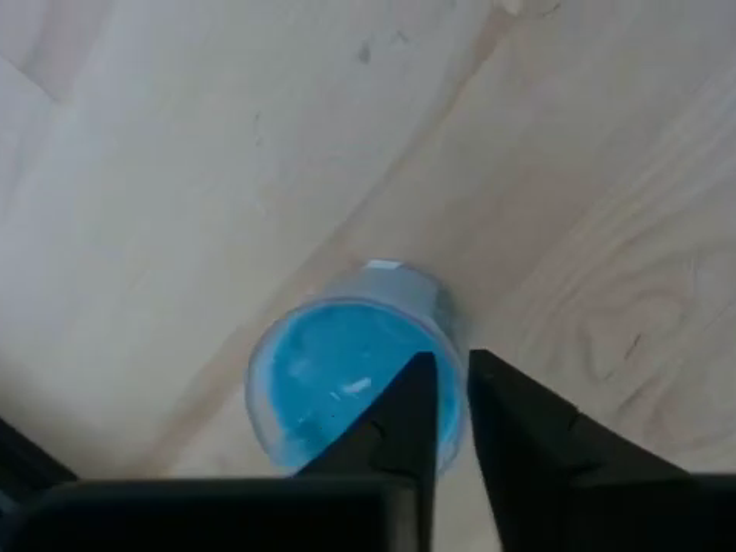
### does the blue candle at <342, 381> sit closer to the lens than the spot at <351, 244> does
Yes.

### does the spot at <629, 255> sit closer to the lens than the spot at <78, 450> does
Yes.

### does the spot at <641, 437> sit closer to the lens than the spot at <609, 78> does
No.

